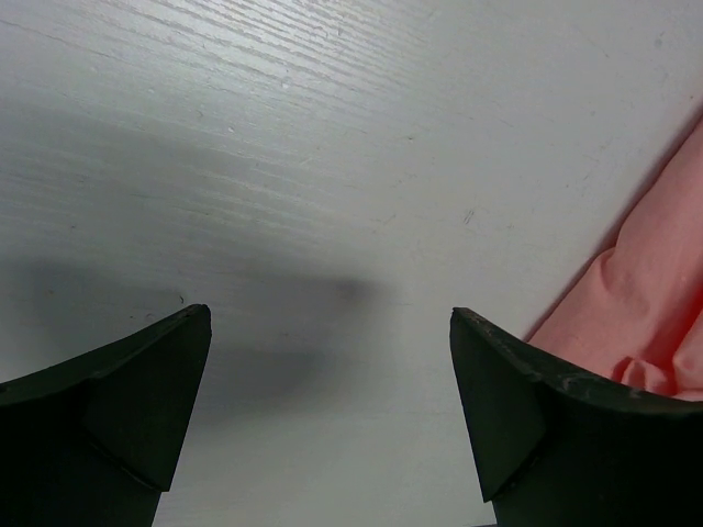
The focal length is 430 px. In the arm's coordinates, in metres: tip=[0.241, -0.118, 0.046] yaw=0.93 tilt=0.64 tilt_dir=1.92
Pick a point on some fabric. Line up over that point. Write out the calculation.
Fabric: pixel (628, 323)
Going straight down, the gripper lands at: (298, 279)
Offset right in the image ≈ 0.177 m
Offset up in the image ≈ -0.043 m
Image right, in the arm's axes = (cos(yaw), sin(yaw)) = (cos(0.93), sin(0.93)) = (0.598, 0.802)
Image up, in the arm's axes = (-sin(yaw), cos(yaw)) = (-0.802, 0.598)
Move = offset right × image right + offset up × image up = 0.177 × (0.598, 0.802) + (-0.043) × (-0.802, 0.598) = (0.140, 0.116) m
Target = tip + move = (0.241, -0.118) + (0.140, 0.116) = (0.381, -0.002) m
Distance to move = √(0.140² + 0.116²) = 0.182 m
Lined up to begin with (within 0.02 m)? 0.182 ≥ 0.02, so no
